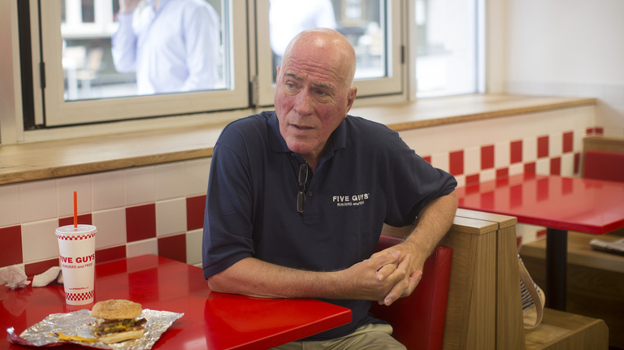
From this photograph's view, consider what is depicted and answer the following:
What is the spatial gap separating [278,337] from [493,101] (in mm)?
2664

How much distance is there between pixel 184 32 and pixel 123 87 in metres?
0.37

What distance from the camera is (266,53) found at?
3089 mm

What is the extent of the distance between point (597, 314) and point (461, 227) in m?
1.43

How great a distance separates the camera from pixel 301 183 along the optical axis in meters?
1.82

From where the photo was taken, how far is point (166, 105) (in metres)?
2.80

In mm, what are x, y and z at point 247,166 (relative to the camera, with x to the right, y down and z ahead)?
(-160, -22, 1762)

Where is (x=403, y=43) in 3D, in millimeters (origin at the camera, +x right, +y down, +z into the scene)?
(481, -692, 3730)

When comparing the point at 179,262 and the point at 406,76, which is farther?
the point at 406,76

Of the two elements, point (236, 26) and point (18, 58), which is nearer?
point (18, 58)

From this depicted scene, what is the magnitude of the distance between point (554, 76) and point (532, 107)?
0.62 m

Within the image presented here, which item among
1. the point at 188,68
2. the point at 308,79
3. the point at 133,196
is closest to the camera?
the point at 308,79

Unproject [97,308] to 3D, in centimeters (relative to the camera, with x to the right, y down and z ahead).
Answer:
(-42, 26, 140)

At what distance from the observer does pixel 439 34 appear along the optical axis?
4027 mm

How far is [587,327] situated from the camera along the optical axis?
2.31m

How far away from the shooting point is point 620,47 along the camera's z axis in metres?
3.68

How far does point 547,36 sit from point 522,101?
0.49 meters

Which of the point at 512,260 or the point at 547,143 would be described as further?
the point at 547,143

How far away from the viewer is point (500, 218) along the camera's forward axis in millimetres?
2022

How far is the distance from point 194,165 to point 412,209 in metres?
0.70

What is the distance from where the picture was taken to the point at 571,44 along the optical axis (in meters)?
3.86

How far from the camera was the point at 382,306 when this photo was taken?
2087 mm

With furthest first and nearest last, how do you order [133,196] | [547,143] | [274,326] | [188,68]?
[547,143] → [188,68] → [133,196] → [274,326]
